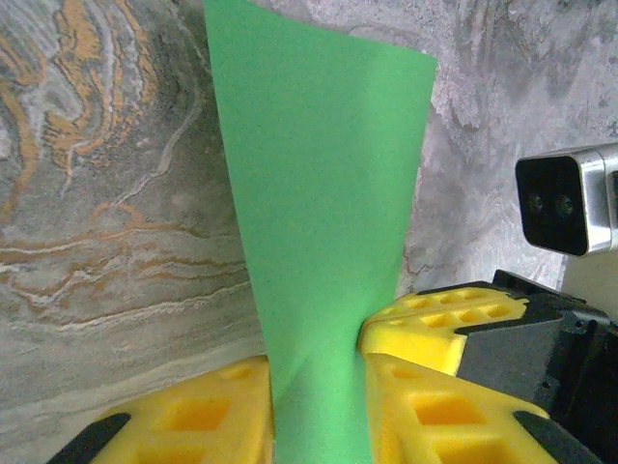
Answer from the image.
Q: How far is the surface at (324, 343) from me, looking through this camera? Use a full sentence.
A: The surface at (324, 343) sits 12.8 cm from the camera.
Q: What's the depth of the sheet at (319, 174) in this frame? Use a full sentence.
A: The distance from the camera to the sheet at (319, 174) comes out to 11.2 cm.
Q: what is distance of the surface at (148, 211) to the camera
Use a full sentence.
A: The depth at the surface at (148, 211) is 8.0 cm.
Q: From the camera, how far is the surface at (460, 278)? Use a full sentence.
A: In this image, the depth of the surface at (460, 278) is roughly 23.0 cm.
Q: Which is farther out, the surface at (148, 157) or the surface at (578, 432)? Use a full sentence.
A: Comparing how far the surface at (148, 157) and the surface at (578, 432) are from the camera, the farther is the surface at (578, 432).
Q: closer to camera: the surface at (580, 72) or the surface at (590, 391)? Use a full sentence.
A: Between the surface at (580, 72) and the surface at (590, 391), the lens is nearest to the surface at (590, 391).
